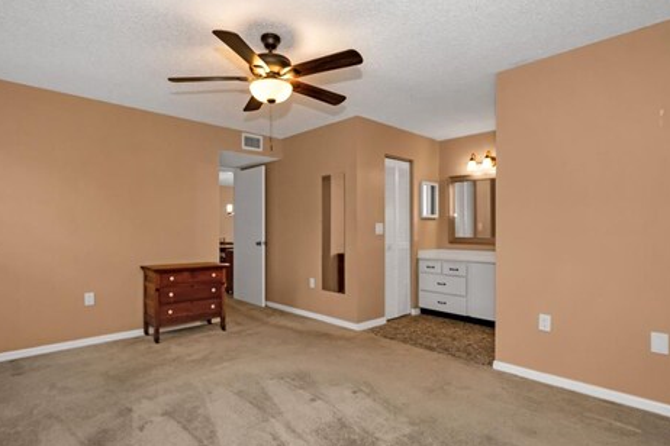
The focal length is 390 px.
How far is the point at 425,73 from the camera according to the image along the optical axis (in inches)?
137

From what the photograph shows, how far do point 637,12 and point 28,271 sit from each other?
17.0ft

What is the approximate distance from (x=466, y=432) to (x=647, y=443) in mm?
977

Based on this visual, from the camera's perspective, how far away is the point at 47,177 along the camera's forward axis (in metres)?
3.70

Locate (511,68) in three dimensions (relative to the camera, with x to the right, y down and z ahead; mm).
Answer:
(1447, -1271, 3388)

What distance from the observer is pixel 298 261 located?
541 cm

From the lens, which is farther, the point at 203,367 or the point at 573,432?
the point at 203,367

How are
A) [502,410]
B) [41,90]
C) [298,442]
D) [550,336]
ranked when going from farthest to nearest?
[41,90] > [550,336] > [502,410] > [298,442]

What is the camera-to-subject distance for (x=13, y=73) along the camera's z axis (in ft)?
10.9

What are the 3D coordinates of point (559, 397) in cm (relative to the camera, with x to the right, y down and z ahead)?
(159, 125, 283)

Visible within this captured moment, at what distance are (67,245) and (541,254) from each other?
14.3ft

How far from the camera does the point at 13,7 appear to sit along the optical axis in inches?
94.1

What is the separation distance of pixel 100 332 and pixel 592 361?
4.45 metres

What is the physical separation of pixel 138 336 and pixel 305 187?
273 centimetres

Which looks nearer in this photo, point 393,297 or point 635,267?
point 635,267

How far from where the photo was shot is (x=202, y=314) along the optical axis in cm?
426

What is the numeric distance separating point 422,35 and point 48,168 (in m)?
3.59

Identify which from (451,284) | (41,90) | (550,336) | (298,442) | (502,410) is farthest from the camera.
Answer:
(451,284)

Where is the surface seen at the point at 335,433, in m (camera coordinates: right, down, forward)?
(0.00, 1.23, 2.24)

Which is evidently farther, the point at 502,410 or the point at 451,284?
the point at 451,284

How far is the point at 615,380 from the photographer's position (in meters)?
2.80

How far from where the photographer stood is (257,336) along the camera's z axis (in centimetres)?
424

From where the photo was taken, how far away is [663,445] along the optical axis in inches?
87.7
